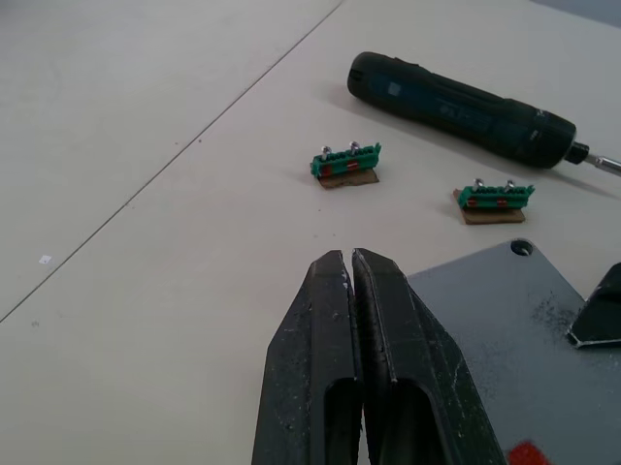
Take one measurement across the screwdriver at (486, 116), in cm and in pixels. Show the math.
True size: about 3.5 cm
Edge pixels: (477, 144), (494, 95)
Size in pixels = sqrt((494 - 477)^2 + (144 - 95)^2) = 52 px
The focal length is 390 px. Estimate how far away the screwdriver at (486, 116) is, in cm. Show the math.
Depth = focal length * true size / size in pixels = 390 * 3.5 / 52 = 26.2 cm
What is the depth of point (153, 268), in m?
0.19
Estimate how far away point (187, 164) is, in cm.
24.4
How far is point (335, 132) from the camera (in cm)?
28.2
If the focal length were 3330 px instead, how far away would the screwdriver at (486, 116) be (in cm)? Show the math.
Depth = focal length * true size / size in pixels = 3330 * 3.5 / 52 = 224.1 cm
